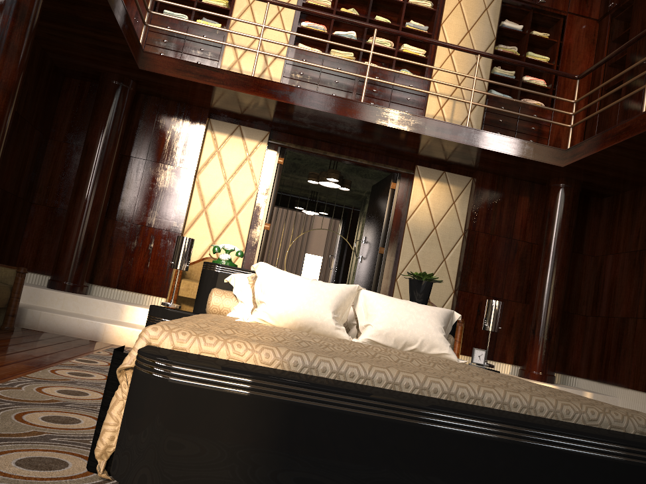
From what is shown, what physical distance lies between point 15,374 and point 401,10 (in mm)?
5303

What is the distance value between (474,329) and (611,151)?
204cm

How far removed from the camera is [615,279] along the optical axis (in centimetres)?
552

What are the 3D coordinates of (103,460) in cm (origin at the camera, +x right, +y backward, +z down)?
(-52, -139, 52)

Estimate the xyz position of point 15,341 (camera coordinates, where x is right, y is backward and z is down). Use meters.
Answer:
(-1.80, -3.45, 0.58)

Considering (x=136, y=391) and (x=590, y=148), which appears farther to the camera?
(x=590, y=148)

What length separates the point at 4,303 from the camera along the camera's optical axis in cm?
382

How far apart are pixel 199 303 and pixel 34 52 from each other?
2.84 m

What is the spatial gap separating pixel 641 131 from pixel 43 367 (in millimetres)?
4141

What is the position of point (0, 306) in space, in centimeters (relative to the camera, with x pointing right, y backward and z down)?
(-207, -379, 42)

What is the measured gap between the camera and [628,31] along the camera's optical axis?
5950 millimetres

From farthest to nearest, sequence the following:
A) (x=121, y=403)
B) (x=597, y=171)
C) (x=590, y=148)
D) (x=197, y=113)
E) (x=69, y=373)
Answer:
(x=197, y=113) > (x=597, y=171) > (x=590, y=148) > (x=69, y=373) > (x=121, y=403)

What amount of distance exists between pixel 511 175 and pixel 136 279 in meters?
3.74

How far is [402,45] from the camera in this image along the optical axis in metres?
6.22

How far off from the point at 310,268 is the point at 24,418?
586 cm

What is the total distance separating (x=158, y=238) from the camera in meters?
5.42

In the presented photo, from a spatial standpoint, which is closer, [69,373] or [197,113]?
[69,373]

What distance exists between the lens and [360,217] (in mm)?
7751

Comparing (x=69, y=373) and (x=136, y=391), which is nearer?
(x=136, y=391)

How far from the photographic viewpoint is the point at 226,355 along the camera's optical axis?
146 centimetres

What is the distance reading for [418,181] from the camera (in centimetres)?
589

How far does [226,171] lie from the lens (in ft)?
18.6

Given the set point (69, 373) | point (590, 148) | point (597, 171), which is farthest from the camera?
point (597, 171)
